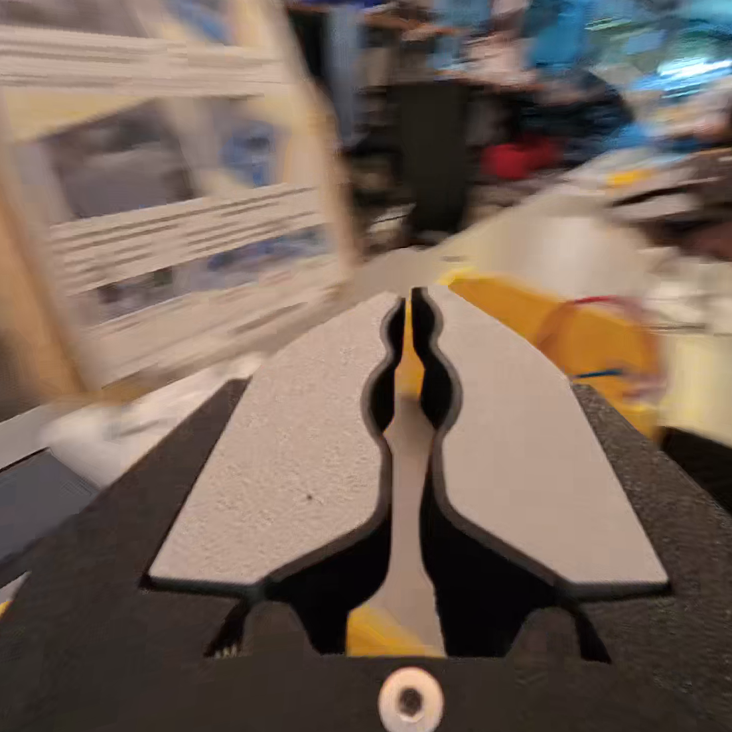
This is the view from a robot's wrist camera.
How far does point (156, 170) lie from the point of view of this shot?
0.410 m
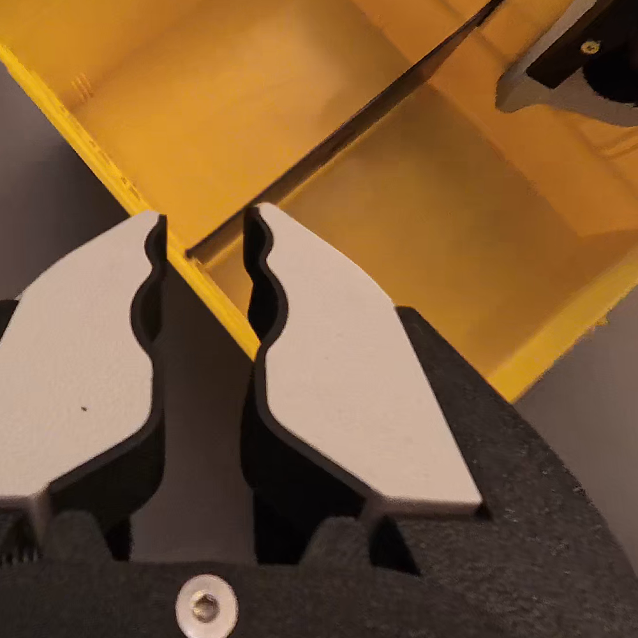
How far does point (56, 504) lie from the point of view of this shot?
0.061 m
